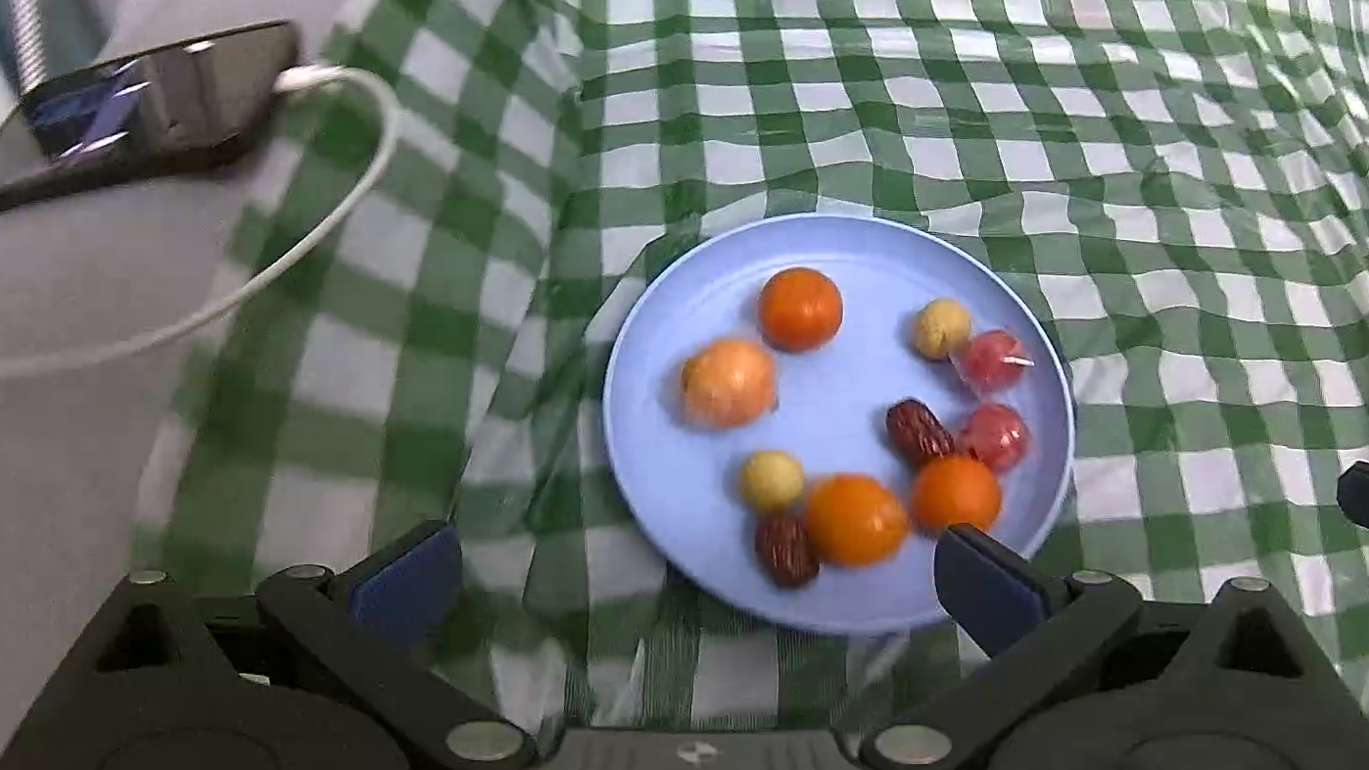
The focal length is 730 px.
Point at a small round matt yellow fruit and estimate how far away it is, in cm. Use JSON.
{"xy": [771, 478], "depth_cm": 27.7}
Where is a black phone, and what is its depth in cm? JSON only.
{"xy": [177, 107], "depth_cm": 20.3}
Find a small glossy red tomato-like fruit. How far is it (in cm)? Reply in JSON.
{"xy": [994, 434], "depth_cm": 28.0}
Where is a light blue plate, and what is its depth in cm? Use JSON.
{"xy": [673, 469], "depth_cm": 29.5}
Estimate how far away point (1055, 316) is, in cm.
34.4
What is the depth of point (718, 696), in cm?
24.5
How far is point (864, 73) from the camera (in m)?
0.451
